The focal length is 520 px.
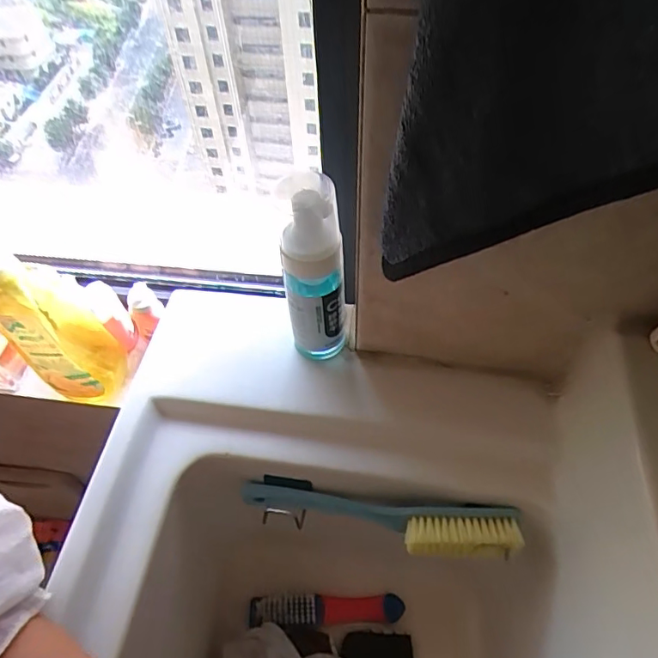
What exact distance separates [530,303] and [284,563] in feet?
1.176

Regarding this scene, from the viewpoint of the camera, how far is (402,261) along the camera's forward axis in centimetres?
29.5

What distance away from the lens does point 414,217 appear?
0.269m

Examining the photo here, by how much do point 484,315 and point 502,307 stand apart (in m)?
0.015

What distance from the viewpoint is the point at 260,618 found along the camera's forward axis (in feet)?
1.643

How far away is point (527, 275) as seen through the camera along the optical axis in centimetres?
34.9

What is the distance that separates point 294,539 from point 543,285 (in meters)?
0.354

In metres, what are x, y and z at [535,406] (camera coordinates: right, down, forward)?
(0.171, 0.064, 0.427)

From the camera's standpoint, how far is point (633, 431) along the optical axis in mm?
359

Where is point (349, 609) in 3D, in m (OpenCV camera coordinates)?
(0.021, 0.288, 0.530)

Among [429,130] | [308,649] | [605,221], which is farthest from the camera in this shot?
[308,649]

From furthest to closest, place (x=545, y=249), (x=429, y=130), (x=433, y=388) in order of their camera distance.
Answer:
(x=433, y=388) > (x=545, y=249) > (x=429, y=130)

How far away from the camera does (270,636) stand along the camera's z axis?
0.481m

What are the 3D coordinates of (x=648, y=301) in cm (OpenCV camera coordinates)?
(21.8, -1.9, 35.1)

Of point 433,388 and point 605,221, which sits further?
point 433,388

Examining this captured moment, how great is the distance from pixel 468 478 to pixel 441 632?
0.207 metres

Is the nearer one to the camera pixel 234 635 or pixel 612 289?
pixel 612 289

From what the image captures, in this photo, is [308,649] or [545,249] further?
[308,649]

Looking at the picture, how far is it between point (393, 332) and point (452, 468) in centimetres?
12.0

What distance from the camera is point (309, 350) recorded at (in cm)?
45.1

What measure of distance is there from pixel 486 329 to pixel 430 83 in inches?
9.25

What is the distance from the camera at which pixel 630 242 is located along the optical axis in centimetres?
30.9

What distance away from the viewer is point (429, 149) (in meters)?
0.243
